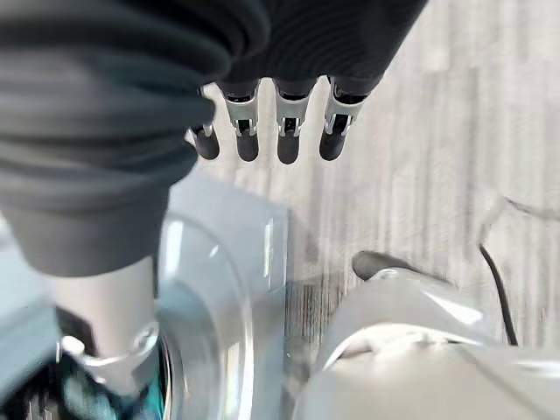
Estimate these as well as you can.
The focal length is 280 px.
What's the camera depth reading for the spot at pixel column 378, row 324 (cm)? About 19.9 centimetres
What's the camera depth reading for the spot at pixel column 172, row 339 (cm)? About 31.7 centimetres
What's the camera depth reading for the spot at pixel column 216, row 199 (cm)? About 34.2 centimetres
What's the camera depth reading for the spot at pixel column 332, row 157 (cm)? About 17.9 centimetres
What's the camera depth reading for the spot at pixel column 290, row 388 (cm)? About 58.6 centimetres
What's the camera depth reading for the spot at pixel column 296, row 99 (cm)? About 13.5 centimetres
Can you tell how far the spot at pixel column 269, row 268 is from the camera (cm)? About 51.7 centimetres
How far from the spot at pixel column 290, row 388 is the spot at pixel column 269, row 268 (cm)? About 27.6 centimetres
